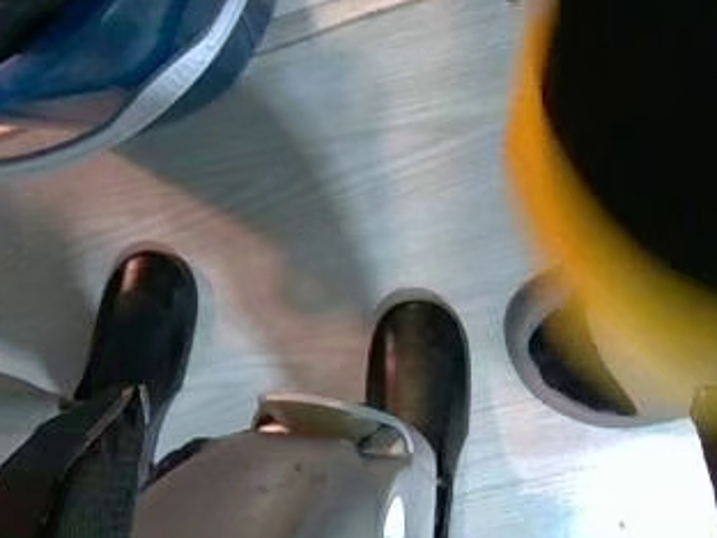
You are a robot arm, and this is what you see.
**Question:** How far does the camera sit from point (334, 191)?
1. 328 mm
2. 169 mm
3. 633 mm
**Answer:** 3. 633 mm

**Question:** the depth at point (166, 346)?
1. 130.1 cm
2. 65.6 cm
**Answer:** 2. 65.6 cm

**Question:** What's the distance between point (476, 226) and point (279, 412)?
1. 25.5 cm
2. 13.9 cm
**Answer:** 1. 25.5 cm

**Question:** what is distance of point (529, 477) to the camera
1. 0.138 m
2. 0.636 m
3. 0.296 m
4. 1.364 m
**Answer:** 2. 0.636 m

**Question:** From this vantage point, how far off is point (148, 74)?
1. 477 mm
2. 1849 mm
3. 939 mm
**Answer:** 1. 477 mm

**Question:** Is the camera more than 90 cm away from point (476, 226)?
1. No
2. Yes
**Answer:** 1. No

